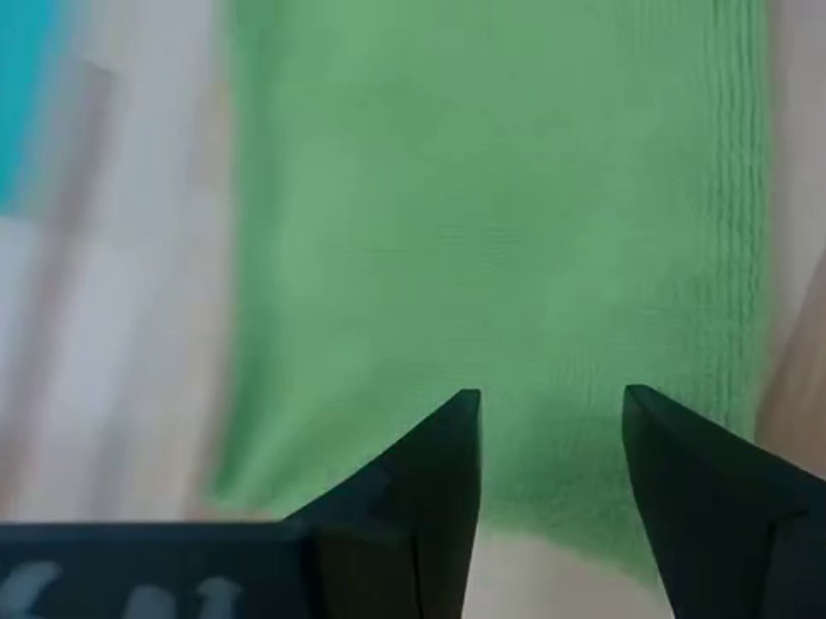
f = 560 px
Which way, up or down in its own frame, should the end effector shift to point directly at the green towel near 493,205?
up
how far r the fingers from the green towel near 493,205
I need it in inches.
2.7 inches
